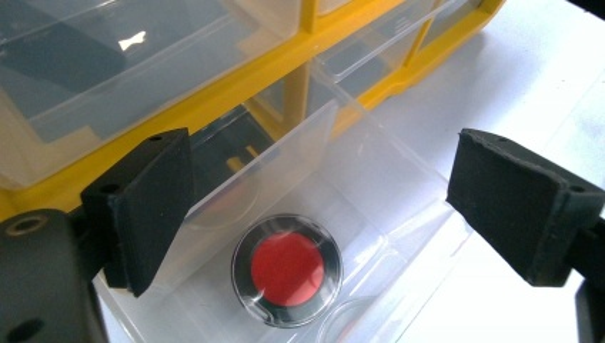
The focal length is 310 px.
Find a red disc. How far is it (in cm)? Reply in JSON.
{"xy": [286, 257], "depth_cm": 17.5}
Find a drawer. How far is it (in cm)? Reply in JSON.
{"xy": [346, 182], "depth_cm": 22.1}
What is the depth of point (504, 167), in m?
0.077
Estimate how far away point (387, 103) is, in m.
0.274
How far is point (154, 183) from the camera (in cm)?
7.4
